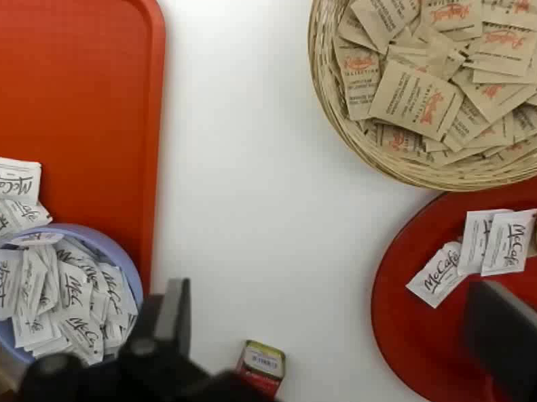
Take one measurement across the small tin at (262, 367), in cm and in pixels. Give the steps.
Actual span ≈ 4.8 cm
Opposite edges: (239, 358), (284, 376)
Apparent span = √((284 - 239)² + (376 - 358)²) = 48 px
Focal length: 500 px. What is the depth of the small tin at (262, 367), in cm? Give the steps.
Distance = focal length × actual span / apparent span = 500 × 4.8 / 48 = 50.0 cm
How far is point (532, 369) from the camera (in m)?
0.126
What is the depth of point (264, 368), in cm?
50.2
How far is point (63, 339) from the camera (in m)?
0.509
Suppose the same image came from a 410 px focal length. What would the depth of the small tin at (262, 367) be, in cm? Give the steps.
Distance = focal length × actual span / apparent span = 410 × 4.8 / 48 = 41.0 cm
